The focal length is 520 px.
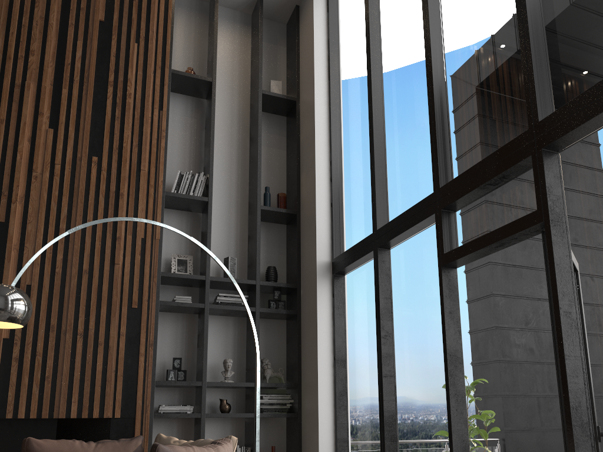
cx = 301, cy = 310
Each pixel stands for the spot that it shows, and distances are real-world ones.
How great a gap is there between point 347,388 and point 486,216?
2.19m

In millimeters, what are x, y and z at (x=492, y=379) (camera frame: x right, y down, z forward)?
(2378, 872, 6413)

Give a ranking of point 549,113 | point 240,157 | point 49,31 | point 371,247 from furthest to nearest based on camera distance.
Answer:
1. point 240,157
2. point 49,31
3. point 371,247
4. point 549,113

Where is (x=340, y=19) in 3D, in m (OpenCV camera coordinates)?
(0.42, -3.13, 5.57)

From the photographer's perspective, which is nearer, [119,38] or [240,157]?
[119,38]

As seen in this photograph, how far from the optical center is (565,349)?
246 centimetres

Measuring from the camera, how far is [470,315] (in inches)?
271

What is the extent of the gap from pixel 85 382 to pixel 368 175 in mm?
3059

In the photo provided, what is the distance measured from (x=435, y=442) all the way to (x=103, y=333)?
2851 millimetres

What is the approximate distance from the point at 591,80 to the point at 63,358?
4118 millimetres

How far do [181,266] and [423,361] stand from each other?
265cm

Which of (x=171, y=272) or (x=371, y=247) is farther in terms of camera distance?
(x=171, y=272)

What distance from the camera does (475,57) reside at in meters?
3.40

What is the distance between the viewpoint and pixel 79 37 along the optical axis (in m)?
4.85

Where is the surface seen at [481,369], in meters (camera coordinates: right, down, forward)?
(2.31, 0.76, 6.61)

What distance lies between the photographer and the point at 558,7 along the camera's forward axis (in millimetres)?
2774

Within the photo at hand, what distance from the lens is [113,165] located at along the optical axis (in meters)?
4.73

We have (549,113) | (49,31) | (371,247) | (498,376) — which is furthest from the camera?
(498,376)

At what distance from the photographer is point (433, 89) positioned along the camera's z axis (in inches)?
143

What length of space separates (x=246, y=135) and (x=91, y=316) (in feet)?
9.07

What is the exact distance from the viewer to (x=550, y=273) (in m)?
2.57

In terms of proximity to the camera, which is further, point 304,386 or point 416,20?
point 304,386

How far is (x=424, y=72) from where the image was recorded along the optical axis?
156 inches
